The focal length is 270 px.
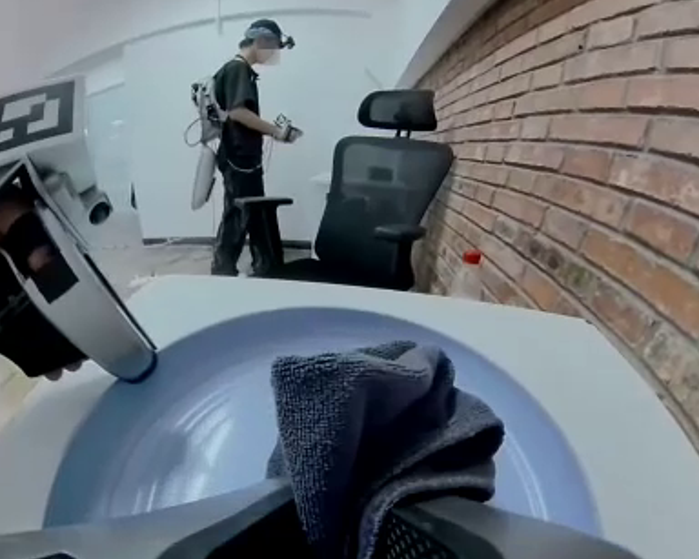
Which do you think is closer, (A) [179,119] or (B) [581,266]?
(B) [581,266]

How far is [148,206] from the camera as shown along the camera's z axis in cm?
242.3

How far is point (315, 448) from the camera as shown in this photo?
0.216ft

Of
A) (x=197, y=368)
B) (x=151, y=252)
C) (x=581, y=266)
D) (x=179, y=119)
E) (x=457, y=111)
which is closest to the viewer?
(x=197, y=368)

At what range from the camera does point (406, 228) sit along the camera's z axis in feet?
2.46

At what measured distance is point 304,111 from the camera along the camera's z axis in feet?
7.11

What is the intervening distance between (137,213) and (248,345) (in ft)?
10.74

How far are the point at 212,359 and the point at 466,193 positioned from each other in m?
0.91

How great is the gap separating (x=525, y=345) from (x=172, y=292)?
39.3cm

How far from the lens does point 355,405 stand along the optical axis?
7.4 centimetres

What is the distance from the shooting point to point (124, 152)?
88.81 inches

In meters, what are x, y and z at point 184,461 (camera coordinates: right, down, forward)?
(-0.092, 0.097, 0.114)

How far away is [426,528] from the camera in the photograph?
0.06 m

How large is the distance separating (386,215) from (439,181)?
0.24m

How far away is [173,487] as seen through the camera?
10.1 cm

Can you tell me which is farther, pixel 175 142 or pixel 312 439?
pixel 175 142

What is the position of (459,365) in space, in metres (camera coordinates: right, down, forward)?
(0.075, 0.055, 0.172)

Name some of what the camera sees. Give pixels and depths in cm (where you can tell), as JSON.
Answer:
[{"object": "cloth", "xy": [372, 432]}, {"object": "person", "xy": [239, 148]}, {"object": "plate", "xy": [181, 419], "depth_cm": 13.2}, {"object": "brick wall", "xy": [698, 182]}]
